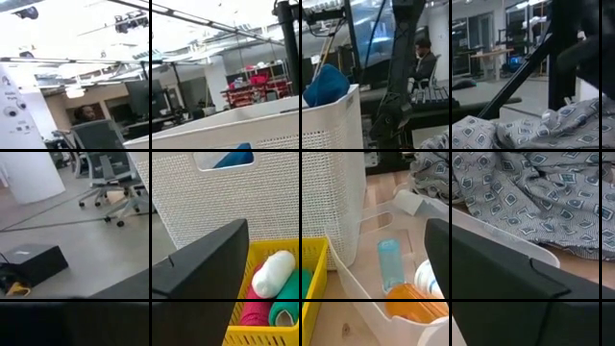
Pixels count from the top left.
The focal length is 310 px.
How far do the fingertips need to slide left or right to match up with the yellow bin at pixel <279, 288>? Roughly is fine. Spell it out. Left: forty-three millimetres.
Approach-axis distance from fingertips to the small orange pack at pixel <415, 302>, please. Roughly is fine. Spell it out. One hundred twenty-two millimetres.
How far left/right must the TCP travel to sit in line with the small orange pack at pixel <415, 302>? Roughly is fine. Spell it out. Right: eighty-two millimetres.
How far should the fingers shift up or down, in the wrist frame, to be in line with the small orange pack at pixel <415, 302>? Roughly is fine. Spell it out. Down: one hundred forty-two millimetres.
